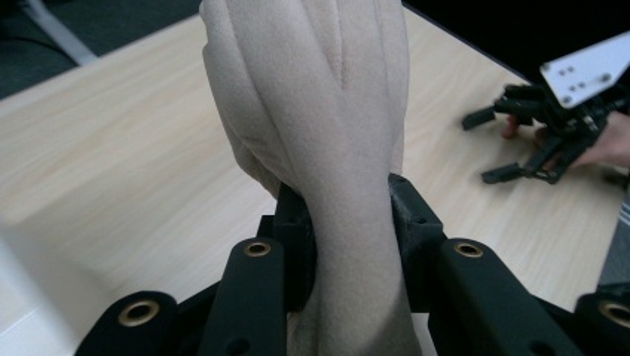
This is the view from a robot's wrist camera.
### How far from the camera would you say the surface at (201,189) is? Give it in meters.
0.329 meters

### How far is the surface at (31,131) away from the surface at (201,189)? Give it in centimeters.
19.1 centimeters

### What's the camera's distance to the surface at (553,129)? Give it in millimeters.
350 millimeters

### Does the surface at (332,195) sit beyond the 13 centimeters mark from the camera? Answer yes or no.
no

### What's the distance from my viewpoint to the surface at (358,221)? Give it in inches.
3.1 inches

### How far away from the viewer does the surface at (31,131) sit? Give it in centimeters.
33.6 centimeters

